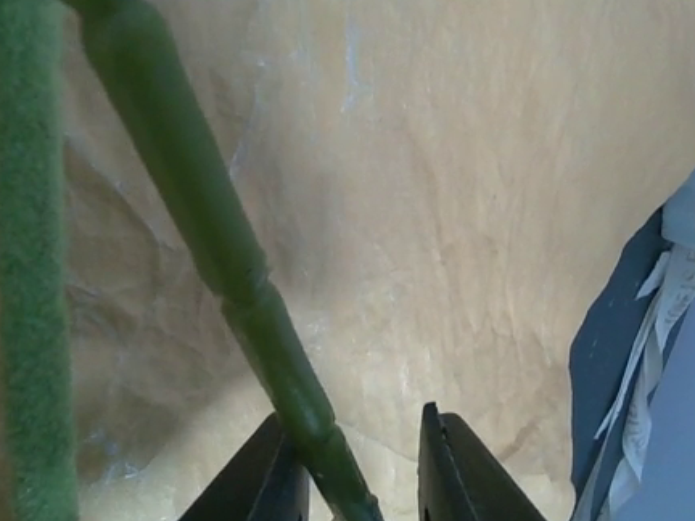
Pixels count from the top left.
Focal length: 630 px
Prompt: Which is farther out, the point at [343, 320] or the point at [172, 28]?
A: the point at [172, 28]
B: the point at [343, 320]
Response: B

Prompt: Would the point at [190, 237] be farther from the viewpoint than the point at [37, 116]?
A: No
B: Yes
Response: B

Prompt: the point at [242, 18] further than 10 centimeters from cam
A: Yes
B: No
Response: B

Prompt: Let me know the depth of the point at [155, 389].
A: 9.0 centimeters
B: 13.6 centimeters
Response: A

